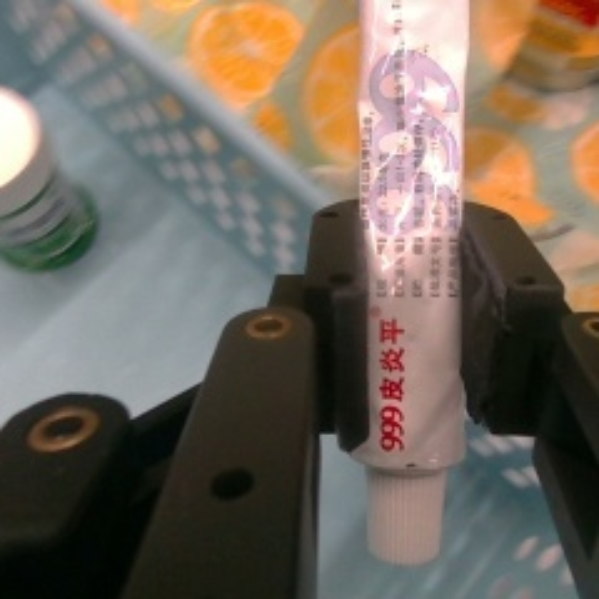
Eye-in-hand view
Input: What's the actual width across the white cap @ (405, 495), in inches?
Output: approximately 0.5 inches
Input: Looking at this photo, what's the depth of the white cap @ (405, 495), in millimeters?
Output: approximately 90 millimeters
